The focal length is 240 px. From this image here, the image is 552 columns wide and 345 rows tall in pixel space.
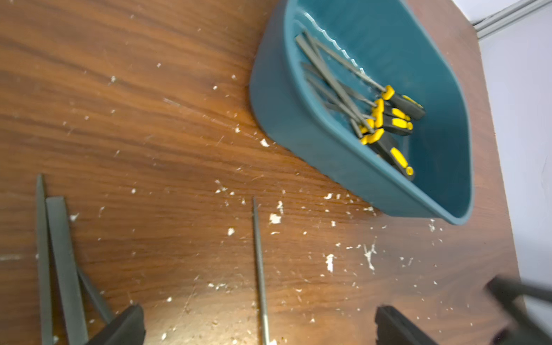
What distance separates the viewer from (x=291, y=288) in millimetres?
185

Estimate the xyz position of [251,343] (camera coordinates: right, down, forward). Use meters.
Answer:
(-0.017, 0.108, 0.158)

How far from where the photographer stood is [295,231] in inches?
7.77

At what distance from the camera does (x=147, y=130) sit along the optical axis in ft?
0.46

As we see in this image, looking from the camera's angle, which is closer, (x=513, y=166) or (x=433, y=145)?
(x=433, y=145)

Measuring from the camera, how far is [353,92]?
26.9 cm

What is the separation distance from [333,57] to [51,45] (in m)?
0.23

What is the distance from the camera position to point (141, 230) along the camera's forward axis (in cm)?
13.0

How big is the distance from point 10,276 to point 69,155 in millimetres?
57

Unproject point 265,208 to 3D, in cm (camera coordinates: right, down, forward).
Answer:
(-0.9, 2.6, 18.3)

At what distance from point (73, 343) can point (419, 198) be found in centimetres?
22.9

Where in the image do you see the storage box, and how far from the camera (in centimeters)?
[283, 118], 16.3 centimeters

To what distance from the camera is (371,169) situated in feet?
0.58

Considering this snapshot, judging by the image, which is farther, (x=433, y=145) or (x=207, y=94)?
(x=433, y=145)

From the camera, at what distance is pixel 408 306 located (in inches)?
10.84

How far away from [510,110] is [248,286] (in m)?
0.75

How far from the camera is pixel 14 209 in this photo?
100 mm

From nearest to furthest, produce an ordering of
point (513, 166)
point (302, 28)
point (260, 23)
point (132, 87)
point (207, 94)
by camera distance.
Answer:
point (132, 87)
point (207, 94)
point (260, 23)
point (302, 28)
point (513, 166)
